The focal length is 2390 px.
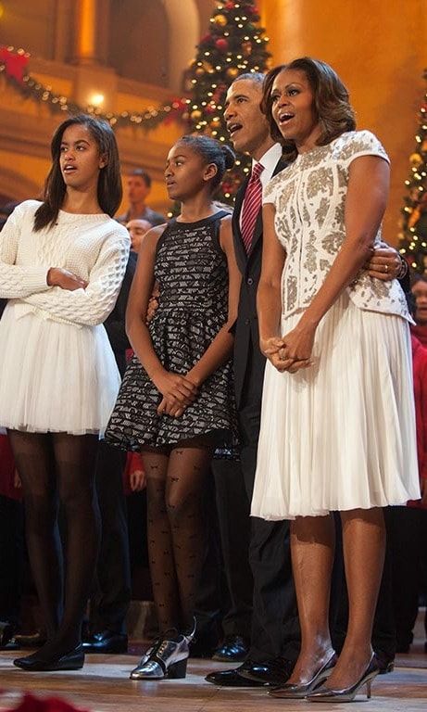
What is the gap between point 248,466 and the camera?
22.8 ft

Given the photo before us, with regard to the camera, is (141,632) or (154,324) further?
(141,632)

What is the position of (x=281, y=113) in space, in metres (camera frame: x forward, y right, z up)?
(6.48, 0.18, 0.66)

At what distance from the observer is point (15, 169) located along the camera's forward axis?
17516mm

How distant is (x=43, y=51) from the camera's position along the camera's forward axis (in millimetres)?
17906

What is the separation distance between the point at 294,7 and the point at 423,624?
6264 mm

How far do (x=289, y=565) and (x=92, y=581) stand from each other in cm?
69

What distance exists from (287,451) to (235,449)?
3.32 feet

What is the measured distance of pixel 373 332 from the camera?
5.99 m

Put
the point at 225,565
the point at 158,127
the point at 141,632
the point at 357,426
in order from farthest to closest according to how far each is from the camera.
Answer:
the point at 158,127
the point at 141,632
the point at 225,565
the point at 357,426

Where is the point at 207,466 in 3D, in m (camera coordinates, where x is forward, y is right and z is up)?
(6.87, -0.02, -0.32)

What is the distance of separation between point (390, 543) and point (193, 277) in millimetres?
3072

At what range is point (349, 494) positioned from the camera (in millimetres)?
5730

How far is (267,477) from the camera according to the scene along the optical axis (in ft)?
20.3

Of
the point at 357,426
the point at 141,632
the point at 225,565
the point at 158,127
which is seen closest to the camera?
the point at 357,426

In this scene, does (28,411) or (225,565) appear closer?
(28,411)

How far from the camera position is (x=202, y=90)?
58.7ft

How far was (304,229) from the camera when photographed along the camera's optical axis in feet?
20.7

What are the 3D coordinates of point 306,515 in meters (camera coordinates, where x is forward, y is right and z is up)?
(6.11, 0.24, -0.41)

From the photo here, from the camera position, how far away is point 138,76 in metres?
18.4

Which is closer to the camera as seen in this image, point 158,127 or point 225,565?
point 225,565

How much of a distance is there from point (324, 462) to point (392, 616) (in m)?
1.57

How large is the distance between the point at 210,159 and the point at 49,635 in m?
1.59
